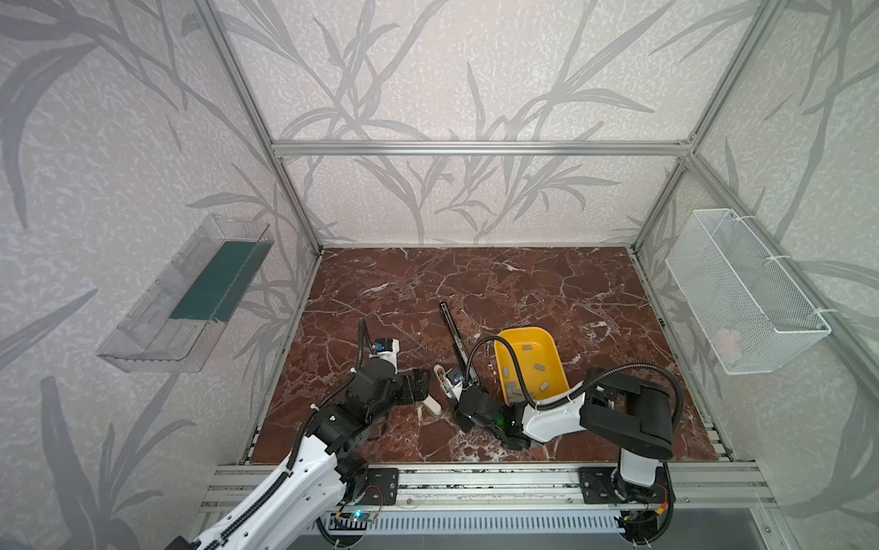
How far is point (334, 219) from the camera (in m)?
1.183
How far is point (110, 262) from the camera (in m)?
0.549
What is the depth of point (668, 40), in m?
0.789
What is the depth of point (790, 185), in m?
0.710
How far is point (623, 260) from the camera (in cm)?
121.3
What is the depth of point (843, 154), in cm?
61.4
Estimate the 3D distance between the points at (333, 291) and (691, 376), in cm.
112.1
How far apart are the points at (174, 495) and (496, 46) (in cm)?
118.0
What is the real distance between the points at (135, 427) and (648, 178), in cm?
138.9
